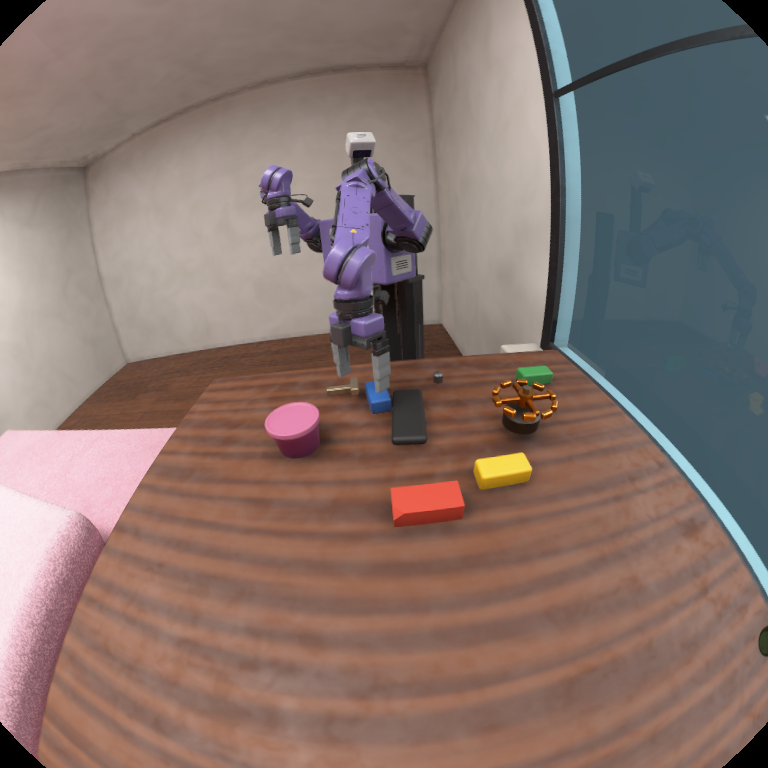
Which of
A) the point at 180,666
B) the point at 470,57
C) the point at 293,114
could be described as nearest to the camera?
the point at 180,666

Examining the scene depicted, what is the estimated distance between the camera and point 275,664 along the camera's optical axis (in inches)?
8.28

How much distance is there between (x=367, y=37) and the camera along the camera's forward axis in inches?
49.31

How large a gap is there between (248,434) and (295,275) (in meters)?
2.569

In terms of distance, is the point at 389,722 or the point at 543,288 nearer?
the point at 389,722

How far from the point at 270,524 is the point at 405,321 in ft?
3.308

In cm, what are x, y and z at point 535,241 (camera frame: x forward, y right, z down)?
(105.1, 61.2, -57.5)

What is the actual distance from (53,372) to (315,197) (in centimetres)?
321.9

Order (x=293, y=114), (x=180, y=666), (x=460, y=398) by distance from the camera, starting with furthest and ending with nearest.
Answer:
(x=293, y=114) > (x=460, y=398) > (x=180, y=666)

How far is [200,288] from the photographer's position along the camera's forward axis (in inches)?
108.12

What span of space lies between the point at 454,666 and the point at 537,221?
4.349 feet

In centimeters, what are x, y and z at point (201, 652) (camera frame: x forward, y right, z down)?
(20.6, -20.4, 29.9)

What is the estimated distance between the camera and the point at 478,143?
1332 millimetres

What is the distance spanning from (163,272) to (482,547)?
3674 millimetres

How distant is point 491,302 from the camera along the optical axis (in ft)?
5.447

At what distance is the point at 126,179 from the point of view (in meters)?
1.986

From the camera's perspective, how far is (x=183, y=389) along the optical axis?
229.4cm

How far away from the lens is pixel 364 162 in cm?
57.8

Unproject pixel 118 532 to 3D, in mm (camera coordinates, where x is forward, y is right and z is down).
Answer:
(333, -439, 246)

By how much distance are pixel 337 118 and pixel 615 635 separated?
10.846ft

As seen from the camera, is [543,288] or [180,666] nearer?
[180,666]

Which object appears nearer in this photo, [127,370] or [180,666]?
[180,666]

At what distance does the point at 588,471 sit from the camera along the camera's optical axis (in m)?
0.404
